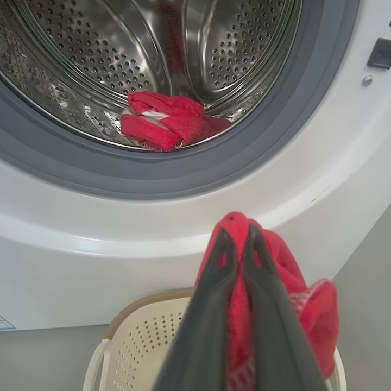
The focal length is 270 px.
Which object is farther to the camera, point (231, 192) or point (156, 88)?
point (156, 88)

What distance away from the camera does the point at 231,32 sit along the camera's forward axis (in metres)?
0.49

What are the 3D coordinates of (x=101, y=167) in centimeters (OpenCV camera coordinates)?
(-9.4, -2.8, 28.8)

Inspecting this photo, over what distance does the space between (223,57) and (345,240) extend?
0.41 m

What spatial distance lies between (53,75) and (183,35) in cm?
25.0

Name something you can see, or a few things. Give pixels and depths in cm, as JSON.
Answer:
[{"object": "basket", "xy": [135, 336], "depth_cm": 39.6}]

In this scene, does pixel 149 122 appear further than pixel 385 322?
No

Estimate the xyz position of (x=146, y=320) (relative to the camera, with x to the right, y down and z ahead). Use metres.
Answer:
(-0.071, 0.184, 0.395)

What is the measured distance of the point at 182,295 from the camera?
1.269ft

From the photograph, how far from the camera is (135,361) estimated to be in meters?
0.41

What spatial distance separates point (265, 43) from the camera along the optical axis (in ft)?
1.65

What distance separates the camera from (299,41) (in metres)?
0.21

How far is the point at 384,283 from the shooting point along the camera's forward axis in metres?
0.55

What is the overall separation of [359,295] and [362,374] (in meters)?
0.17

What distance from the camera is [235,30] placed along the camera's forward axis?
491 millimetres

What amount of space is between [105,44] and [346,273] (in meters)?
0.70

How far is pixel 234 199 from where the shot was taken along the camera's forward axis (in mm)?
299

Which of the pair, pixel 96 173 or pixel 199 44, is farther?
pixel 199 44
